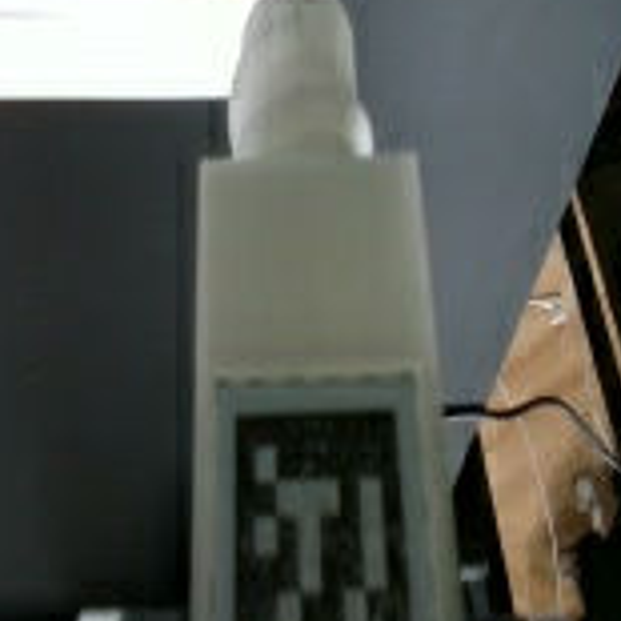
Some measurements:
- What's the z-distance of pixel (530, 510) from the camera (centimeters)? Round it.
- 216cm.
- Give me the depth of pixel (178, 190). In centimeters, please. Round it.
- 29cm.
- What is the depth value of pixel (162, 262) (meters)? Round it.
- 0.31m.
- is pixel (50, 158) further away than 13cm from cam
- Yes.
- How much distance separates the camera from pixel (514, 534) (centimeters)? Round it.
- 221cm.
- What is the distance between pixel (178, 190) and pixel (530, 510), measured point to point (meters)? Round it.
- 2.07m.
